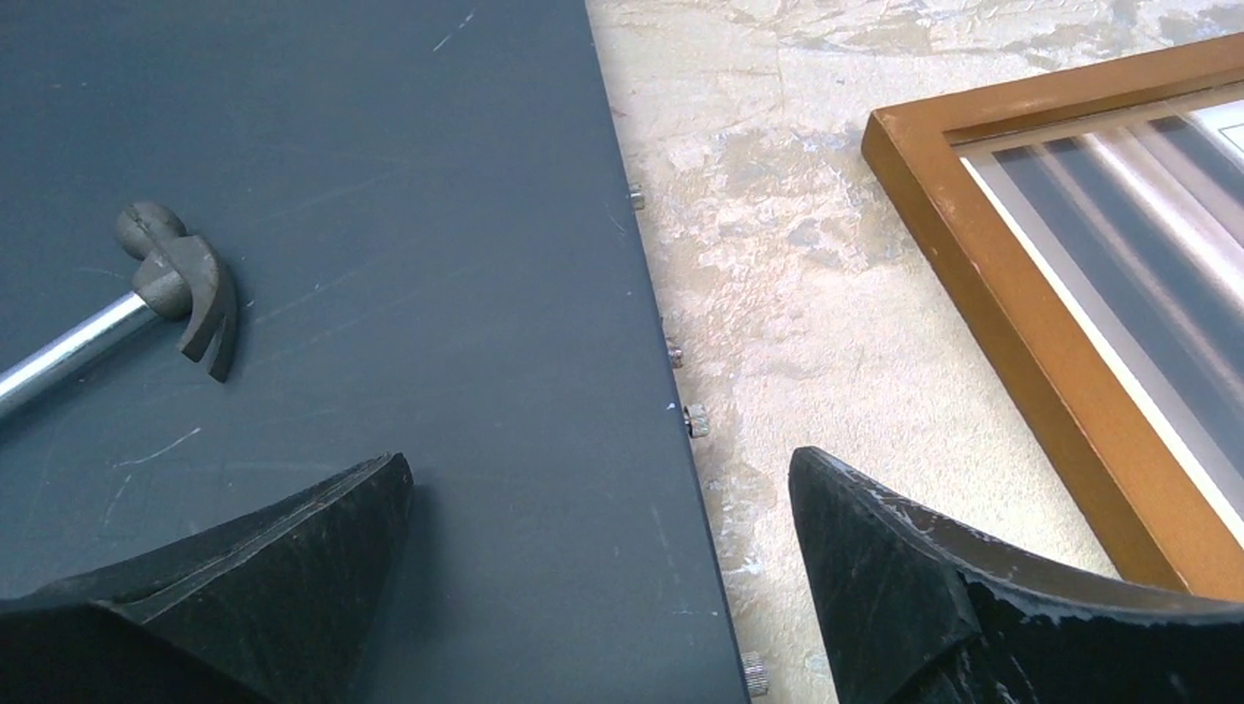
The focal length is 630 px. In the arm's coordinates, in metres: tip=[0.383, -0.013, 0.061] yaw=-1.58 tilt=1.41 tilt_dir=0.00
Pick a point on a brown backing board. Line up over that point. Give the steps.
Brown backing board: pixel (1168, 541)
Where the gripper would land: (600, 472)
Offset right in the picture ≈ 0.143 m
Offset up in the picture ≈ -0.013 m
Picture right, in the arm's axes = (cos(yaw), sin(yaw)) = (cos(-1.58), sin(-1.58)) = (-0.009, -1.000)
Picture up, in the arm's axes = (-sin(yaw), cos(yaw)) = (1.000, -0.009)
Move = offset right · picture right + offset up · picture up = 0.143 · (-0.009, -1.000) + (-0.013) · (1.000, -0.009) = (-0.014, -0.143) m
New position = tip + move = (0.383, -0.013) + (-0.014, -0.143) = (0.369, -0.156) m
Length of the move = √((-0.014)² + (-0.143)²) = 0.144 m
Lined up before moving (within 0.02 m)? 0.144 ≥ 0.02, so no
